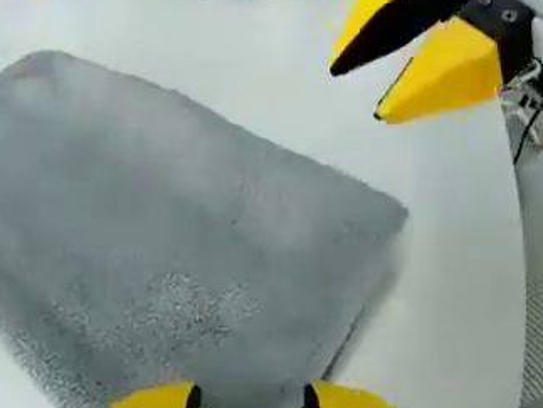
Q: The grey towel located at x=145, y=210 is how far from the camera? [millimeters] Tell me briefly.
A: About 185 mm from the camera.
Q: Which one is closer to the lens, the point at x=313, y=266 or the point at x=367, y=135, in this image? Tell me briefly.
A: I'd say the point at x=313, y=266.
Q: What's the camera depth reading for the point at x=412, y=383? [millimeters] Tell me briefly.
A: The depth is 148 mm.
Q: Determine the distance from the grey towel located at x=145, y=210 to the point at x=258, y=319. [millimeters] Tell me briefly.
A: Close to 85 mm.
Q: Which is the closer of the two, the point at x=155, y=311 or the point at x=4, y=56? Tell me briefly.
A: The point at x=155, y=311 is closer to the camera.
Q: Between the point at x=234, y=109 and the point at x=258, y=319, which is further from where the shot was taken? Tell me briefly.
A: The point at x=234, y=109 is the farther one.
